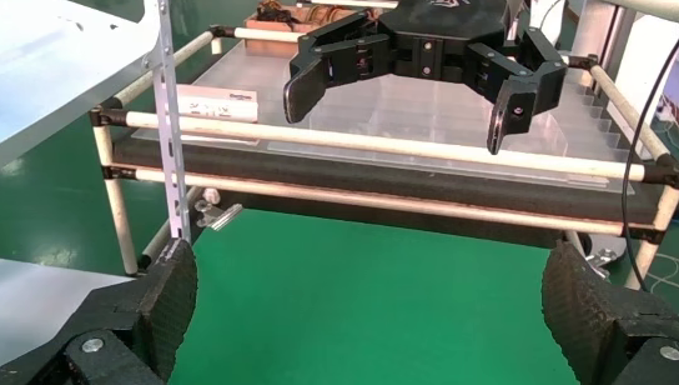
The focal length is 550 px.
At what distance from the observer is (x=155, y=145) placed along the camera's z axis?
1077 mm

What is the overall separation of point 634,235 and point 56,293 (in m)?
0.985

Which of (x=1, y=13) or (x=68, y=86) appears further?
(x=1, y=13)

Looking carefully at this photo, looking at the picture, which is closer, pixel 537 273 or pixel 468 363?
pixel 468 363

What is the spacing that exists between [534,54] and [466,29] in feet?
0.133

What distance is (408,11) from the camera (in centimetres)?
33.3

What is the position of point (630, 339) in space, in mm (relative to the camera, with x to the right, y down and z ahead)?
(62, 31, 112)

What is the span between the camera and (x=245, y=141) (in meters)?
1.021

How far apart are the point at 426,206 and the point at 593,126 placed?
481 millimetres

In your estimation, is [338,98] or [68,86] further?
[338,98]

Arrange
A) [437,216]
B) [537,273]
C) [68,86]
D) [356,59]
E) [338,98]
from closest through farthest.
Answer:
[356,59] < [68,86] < [537,273] < [437,216] < [338,98]

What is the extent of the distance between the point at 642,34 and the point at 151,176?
139.3 centimetres

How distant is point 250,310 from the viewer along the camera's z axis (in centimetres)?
64.4

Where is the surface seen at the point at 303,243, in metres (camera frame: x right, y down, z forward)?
(-0.050, 0.072, 0.762)

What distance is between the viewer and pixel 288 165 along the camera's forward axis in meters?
0.970

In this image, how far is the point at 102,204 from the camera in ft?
7.541

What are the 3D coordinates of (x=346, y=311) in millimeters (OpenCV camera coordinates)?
(8, 144, 649)

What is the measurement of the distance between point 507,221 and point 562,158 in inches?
5.62

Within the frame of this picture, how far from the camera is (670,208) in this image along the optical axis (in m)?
0.924

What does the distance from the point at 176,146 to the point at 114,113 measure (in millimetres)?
411

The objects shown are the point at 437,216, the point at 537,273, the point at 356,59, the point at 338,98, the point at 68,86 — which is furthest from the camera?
the point at 338,98

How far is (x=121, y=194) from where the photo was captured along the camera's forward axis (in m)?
1.141

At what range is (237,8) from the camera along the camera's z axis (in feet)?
14.541
